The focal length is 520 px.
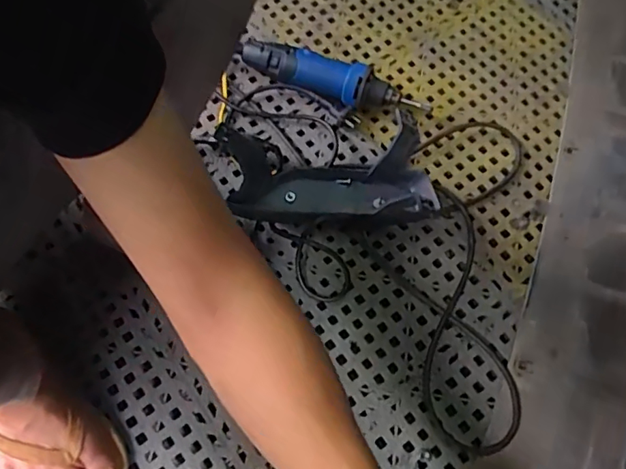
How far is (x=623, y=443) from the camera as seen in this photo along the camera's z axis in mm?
595

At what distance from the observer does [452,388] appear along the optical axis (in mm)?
621

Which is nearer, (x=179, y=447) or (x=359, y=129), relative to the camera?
(x=179, y=447)

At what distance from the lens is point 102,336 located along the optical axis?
2.097ft

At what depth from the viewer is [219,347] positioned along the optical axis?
13.55 inches

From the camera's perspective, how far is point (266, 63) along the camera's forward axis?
29.90 inches

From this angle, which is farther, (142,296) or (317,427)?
(142,296)

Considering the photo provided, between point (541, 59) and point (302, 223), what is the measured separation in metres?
0.454

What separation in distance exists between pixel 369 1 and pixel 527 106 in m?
0.303

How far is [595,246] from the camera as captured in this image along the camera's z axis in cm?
68.6

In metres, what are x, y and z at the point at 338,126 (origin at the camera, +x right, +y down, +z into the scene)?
(0.037, -0.155, 0.749)

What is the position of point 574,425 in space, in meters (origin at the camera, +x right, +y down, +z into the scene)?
(0.300, 0.219, 0.601)

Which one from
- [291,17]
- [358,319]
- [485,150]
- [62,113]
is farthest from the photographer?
[291,17]

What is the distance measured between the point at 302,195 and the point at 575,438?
0.435 m

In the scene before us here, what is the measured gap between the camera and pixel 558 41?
81.4 cm

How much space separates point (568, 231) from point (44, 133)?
647 mm

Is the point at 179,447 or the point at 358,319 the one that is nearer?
the point at 179,447

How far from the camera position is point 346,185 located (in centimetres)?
70.7

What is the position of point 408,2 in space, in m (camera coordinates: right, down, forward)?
(0.154, -0.376, 0.846)

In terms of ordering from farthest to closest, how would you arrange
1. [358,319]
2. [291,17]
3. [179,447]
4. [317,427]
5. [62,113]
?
[291,17], [358,319], [179,447], [317,427], [62,113]

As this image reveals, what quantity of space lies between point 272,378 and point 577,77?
0.697 m

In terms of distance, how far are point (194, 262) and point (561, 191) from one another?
1.926 ft

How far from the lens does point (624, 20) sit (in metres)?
0.800
